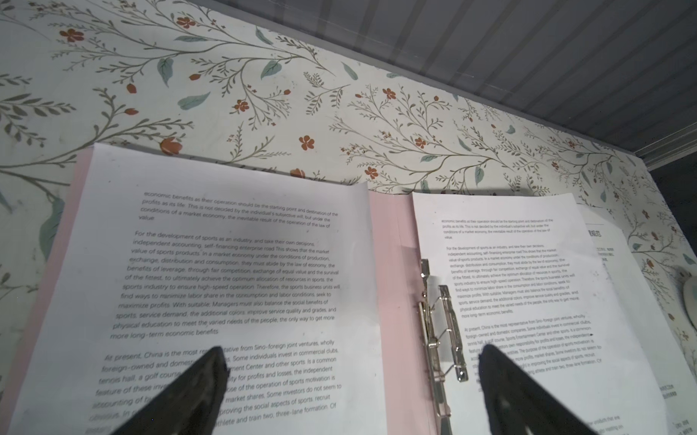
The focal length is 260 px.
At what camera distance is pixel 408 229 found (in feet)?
0.860

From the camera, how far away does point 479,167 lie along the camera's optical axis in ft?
1.124

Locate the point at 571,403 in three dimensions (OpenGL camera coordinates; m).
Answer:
(0.208, -0.162, -0.236)

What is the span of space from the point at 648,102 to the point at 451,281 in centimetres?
55.7

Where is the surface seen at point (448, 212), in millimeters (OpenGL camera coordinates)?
(108, 5, -275)

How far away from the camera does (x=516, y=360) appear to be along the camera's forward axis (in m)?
0.239

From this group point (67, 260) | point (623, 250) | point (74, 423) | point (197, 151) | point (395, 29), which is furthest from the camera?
point (623, 250)

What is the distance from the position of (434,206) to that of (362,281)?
4.53 inches

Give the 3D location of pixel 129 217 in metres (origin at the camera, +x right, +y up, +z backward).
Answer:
(-0.155, 0.000, -0.183)

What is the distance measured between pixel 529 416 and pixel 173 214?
0.224 m

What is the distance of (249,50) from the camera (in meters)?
0.283

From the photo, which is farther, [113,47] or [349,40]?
[349,40]

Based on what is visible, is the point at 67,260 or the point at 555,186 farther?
the point at 555,186

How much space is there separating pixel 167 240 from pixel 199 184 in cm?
4.4

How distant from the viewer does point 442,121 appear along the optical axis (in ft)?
1.158

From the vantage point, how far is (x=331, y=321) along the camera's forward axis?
0.661 ft

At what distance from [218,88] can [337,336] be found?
0.798ft

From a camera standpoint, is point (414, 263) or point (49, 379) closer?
point (49, 379)

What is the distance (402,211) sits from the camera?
10.59 inches

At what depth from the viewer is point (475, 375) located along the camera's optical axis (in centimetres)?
22.2

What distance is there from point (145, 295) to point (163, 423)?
0.138 metres

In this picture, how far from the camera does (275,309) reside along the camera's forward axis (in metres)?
0.194

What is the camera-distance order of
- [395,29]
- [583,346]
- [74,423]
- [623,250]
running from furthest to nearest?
1. [623,250]
2. [395,29]
3. [583,346]
4. [74,423]
